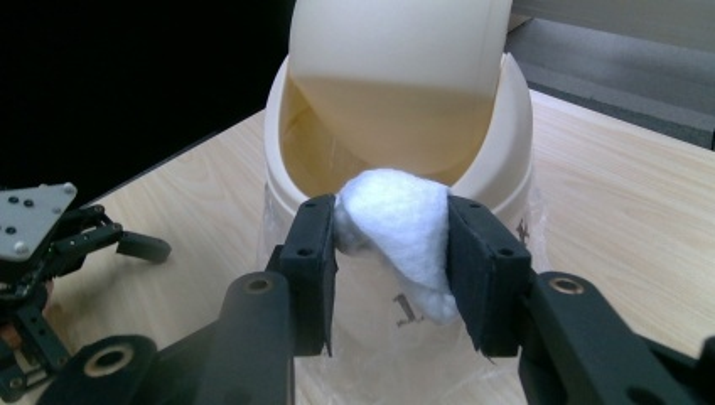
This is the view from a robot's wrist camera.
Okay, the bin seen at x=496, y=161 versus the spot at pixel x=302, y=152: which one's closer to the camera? the bin seen at x=496, y=161
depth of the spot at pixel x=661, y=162 around 32.2 cm
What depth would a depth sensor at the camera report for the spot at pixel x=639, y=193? around 30.3 cm
